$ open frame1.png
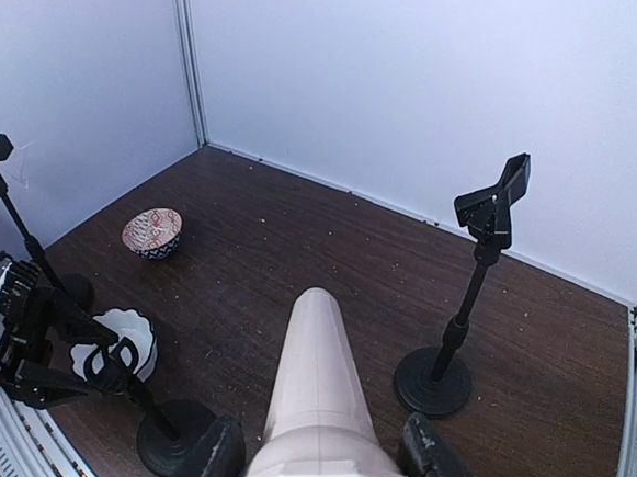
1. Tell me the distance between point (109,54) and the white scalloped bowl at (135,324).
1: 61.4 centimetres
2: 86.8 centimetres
1
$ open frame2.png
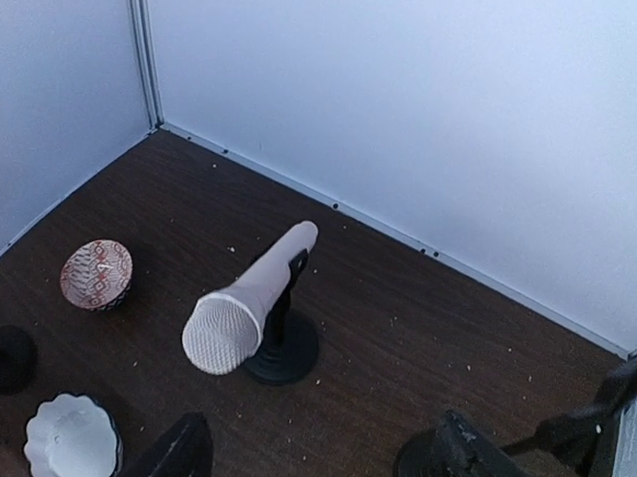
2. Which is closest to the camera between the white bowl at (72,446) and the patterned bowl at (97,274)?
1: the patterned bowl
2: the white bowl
2
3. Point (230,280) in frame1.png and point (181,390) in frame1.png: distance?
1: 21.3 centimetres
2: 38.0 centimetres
1
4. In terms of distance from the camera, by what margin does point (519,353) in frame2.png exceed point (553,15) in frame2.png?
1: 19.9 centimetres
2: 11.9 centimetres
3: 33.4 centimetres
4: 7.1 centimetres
1
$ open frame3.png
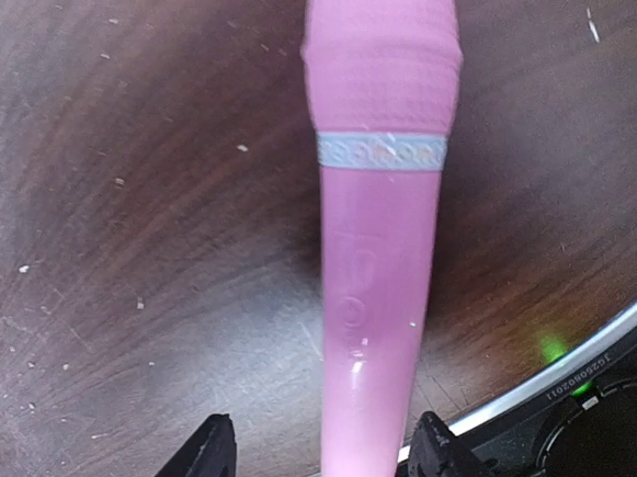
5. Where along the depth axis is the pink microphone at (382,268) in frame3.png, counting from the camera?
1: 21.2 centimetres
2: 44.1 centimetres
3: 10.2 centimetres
3
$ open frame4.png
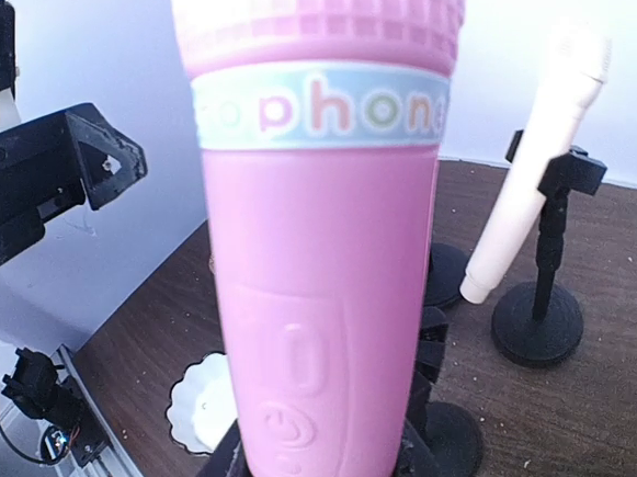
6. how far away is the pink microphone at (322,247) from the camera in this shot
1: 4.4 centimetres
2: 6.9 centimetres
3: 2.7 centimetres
1
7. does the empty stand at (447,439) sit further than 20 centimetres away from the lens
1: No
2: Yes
2
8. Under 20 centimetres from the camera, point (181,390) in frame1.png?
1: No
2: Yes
1
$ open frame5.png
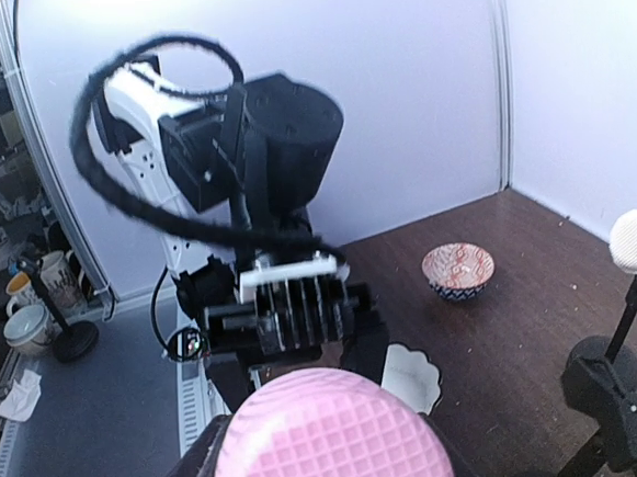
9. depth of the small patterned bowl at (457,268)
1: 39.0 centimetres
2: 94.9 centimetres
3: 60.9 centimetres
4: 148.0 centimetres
3
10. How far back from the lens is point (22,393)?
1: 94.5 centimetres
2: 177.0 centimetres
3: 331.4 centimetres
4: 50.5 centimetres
4
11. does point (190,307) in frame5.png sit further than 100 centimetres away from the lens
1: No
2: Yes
1
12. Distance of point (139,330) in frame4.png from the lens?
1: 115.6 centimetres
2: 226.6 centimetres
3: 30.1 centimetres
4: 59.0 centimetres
4
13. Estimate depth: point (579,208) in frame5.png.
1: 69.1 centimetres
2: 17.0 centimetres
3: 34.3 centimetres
1
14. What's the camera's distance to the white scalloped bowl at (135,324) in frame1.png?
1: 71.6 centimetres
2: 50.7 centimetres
2
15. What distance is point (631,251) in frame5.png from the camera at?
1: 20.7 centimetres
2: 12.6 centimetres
1
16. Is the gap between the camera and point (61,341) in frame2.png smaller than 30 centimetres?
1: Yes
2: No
2
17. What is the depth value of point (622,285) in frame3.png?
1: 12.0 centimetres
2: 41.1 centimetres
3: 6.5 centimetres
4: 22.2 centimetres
1
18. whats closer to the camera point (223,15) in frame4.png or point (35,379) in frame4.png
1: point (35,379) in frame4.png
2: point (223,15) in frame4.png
2
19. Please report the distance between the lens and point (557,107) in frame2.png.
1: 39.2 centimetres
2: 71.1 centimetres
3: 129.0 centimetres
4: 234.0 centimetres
1
